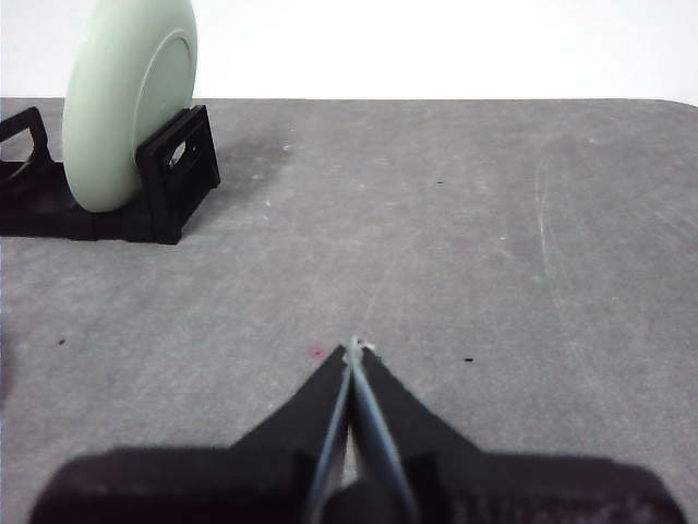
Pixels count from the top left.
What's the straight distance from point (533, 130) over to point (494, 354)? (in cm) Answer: 39.8 centimetres.
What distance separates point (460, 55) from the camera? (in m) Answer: 0.685 metres.
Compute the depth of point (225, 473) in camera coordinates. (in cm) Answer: 4.4 centimetres.
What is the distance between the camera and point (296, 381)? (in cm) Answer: 27.4 centimetres.
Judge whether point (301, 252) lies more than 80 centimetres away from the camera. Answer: Nope.
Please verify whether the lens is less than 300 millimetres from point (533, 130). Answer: Nope.
